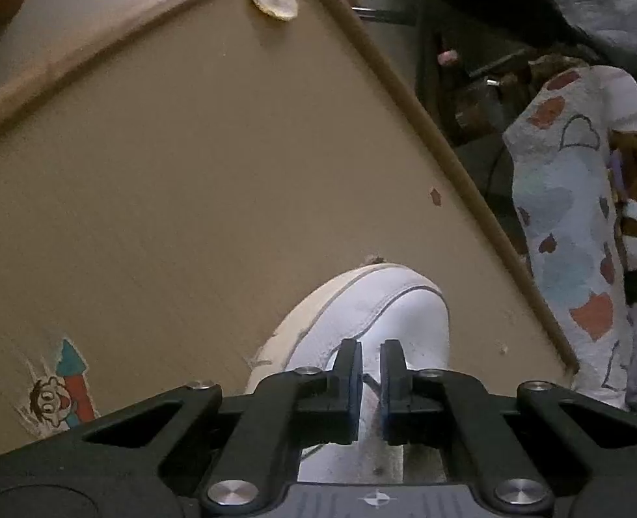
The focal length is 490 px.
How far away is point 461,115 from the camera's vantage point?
1.292m

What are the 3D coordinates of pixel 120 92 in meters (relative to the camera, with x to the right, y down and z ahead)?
(-0.088, -0.071, 0.193)

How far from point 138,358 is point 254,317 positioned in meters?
0.060

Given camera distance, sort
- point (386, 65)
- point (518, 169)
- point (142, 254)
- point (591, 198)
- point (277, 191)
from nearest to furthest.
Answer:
point (142, 254)
point (277, 191)
point (386, 65)
point (591, 198)
point (518, 169)

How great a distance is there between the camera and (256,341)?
0.219 m

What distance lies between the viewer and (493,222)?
0.387 metres

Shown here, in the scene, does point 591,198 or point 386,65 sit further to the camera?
point 591,198

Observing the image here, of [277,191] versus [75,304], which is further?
[277,191]

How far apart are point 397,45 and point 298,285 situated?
1.173m

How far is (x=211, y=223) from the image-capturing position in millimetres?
215

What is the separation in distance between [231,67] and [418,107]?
0.156m

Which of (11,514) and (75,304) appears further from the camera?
(75,304)

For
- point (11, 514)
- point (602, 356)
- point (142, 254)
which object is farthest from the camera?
point (602, 356)

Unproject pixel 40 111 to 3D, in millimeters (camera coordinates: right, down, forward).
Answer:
(-113, -56, 166)

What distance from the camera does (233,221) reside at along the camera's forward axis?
0.224 m

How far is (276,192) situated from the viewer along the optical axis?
0.246 m

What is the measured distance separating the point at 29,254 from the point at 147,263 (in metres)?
0.050

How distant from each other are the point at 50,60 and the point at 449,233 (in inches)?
11.22

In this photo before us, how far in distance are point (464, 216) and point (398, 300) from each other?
7.33 inches

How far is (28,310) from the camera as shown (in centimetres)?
15.2

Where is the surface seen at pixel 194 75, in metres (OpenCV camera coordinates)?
(-0.062, -0.089, 0.223)

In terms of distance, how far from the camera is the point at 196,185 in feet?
0.699

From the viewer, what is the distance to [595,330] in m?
0.813
